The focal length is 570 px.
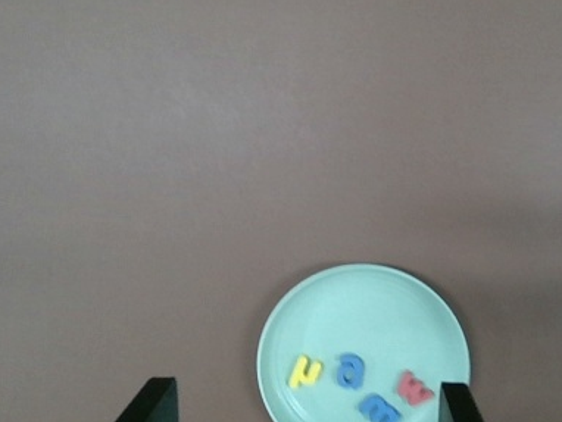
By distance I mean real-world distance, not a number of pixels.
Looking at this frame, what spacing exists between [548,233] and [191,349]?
0.37 m

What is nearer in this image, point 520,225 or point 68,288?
point 520,225

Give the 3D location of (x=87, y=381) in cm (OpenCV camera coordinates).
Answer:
(-19.3, 17.2, 59.8)

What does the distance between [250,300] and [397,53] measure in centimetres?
27.7

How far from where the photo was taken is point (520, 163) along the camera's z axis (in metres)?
0.52

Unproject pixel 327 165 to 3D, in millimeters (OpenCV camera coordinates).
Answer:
(45, -44, 545)

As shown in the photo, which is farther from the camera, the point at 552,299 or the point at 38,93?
the point at 38,93

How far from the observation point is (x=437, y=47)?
0.52 metres

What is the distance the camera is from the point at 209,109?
555 mm

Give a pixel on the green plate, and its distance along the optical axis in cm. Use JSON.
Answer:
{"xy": [355, 309], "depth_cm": 54.9}

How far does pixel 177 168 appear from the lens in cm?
56.5

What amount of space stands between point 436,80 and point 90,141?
33.8cm

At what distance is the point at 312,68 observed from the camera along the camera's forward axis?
539mm

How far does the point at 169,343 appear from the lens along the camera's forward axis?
583 mm

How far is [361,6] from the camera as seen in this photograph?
527 millimetres

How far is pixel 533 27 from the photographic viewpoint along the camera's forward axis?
50.7 cm

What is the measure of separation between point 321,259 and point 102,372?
0.25 meters
